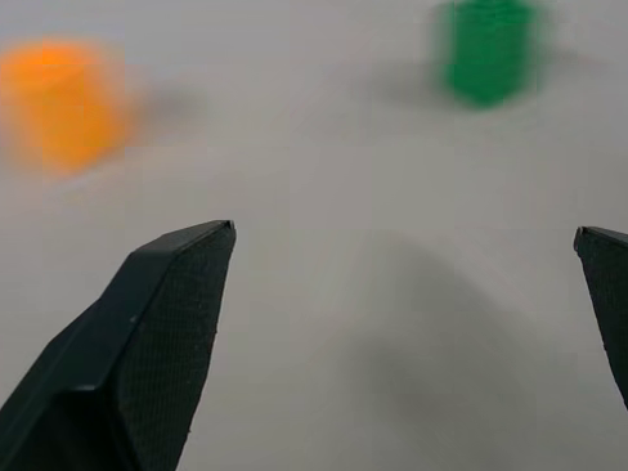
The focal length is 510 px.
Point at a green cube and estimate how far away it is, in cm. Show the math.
Pixel: (490, 22)
Edges: (442, 46), (535, 46)
Apparent size = 535 − 442 = 93 px
True size ≈ 4.1 cm
Depth = focal length × true size / apparent size = 510 × 4.1 / 93 = 22.5 cm
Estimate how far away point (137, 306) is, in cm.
6.4
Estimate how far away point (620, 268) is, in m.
0.086
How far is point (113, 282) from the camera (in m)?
0.070
